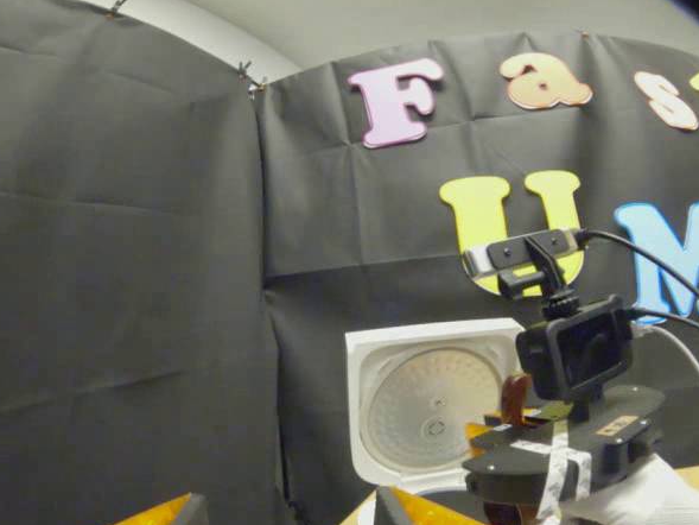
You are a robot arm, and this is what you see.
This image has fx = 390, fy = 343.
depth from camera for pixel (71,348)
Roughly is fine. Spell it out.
twenty-one inches
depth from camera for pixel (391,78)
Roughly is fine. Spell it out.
forty-five inches
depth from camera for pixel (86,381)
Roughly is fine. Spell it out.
twenty-one inches
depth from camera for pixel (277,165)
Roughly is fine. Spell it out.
forty-seven inches
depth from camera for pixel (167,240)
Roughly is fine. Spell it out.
thirty-one inches
